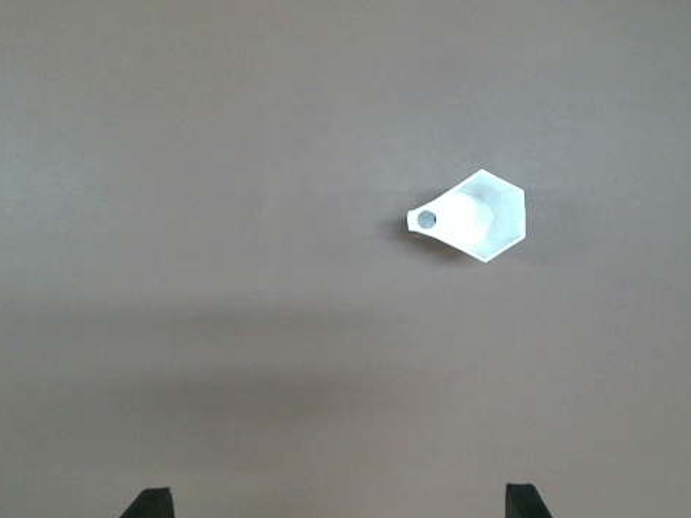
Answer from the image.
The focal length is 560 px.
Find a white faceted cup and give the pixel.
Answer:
(480, 216)
